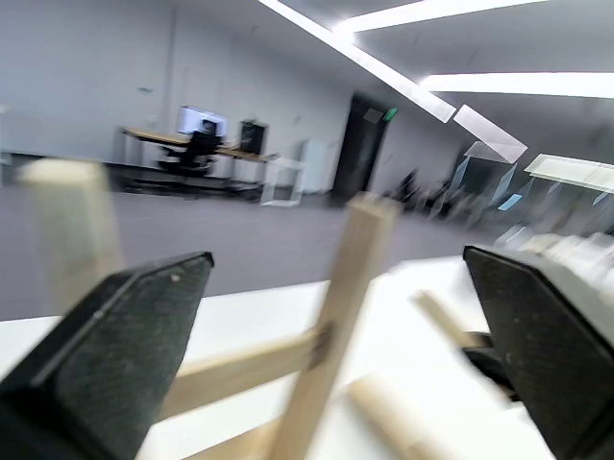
### Compare the depth of the spot at pixel 549,387 and the spot at pixel 328,388; which is closer to the camera? Return JSON.
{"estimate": "spot at pixel 549,387"}

### distance from camera to the spot at pixel 163,261? Report lengths in inches. Round it. Return JSON.
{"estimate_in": 3}

### Determine whether the spot at pixel 548,420 is positioned at a distance of less than 5 inches from the camera. Return JSON.
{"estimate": true}

### Checking: how far is the spot at pixel 582,308 from the spot at pixel 548,420? Report lengths in inches. Round it. Return JSON.
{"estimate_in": 1}

